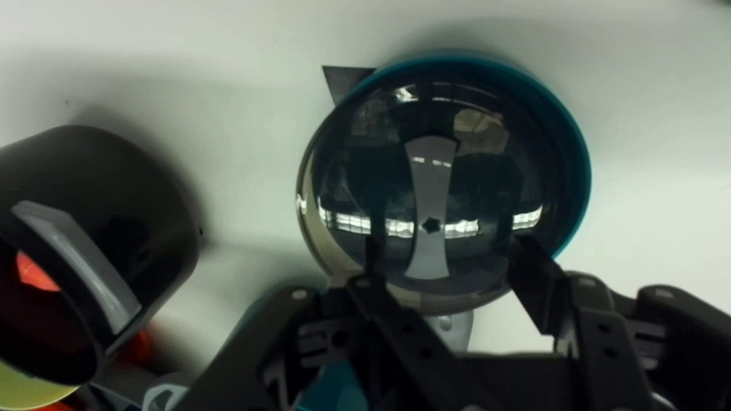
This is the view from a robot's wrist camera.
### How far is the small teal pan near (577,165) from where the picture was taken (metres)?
0.155

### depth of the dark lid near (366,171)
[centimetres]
16.0

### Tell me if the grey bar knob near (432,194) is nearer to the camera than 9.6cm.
No

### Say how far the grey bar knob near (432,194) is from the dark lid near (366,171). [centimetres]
2.6

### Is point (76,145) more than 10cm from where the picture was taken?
Yes

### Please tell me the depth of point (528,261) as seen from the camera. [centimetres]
14.6

